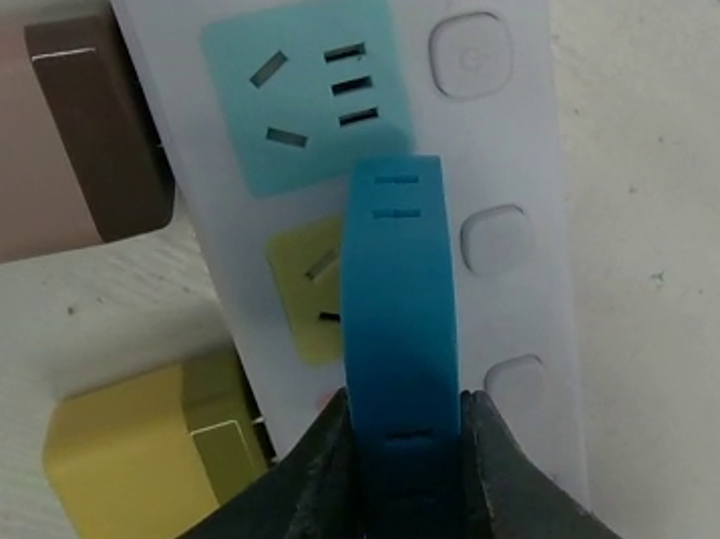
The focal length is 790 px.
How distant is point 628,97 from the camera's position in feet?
0.644

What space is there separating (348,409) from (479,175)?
0.191 ft

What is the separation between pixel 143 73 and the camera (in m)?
0.142

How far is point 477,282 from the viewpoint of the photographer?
0.171m

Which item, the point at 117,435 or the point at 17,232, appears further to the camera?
the point at 117,435

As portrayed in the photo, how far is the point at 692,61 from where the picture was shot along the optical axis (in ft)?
0.641

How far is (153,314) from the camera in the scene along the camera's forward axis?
0.194 metres

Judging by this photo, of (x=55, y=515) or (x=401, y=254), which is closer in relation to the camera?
(x=401, y=254)

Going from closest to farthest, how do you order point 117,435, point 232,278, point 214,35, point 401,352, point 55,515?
point 401,352
point 214,35
point 232,278
point 117,435
point 55,515

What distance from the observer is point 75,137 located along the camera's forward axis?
150 mm

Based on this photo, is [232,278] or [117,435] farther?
[117,435]

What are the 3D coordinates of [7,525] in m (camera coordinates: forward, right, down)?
(0.213, -0.090, 0.066)

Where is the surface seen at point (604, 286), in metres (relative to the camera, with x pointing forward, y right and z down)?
(0.223, 0.071, 0.005)

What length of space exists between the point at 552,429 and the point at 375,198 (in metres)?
0.093

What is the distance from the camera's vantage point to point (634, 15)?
186 millimetres

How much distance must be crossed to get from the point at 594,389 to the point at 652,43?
0.107 metres

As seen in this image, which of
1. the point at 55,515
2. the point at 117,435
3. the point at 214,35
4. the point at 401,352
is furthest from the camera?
the point at 55,515

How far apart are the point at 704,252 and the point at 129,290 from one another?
0.161 m

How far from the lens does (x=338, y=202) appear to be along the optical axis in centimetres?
15.6

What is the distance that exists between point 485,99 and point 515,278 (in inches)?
1.64

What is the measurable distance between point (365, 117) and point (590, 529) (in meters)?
0.092

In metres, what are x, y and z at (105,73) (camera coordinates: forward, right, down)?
(0.146, -0.045, -0.035)

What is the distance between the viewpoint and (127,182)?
6.15 inches
